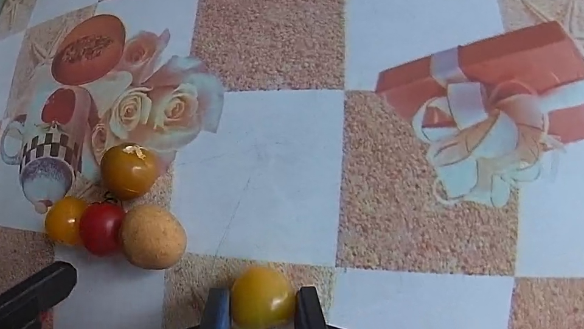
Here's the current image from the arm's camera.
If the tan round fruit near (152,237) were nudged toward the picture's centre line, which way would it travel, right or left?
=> right
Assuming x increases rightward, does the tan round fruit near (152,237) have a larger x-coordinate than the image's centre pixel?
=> no
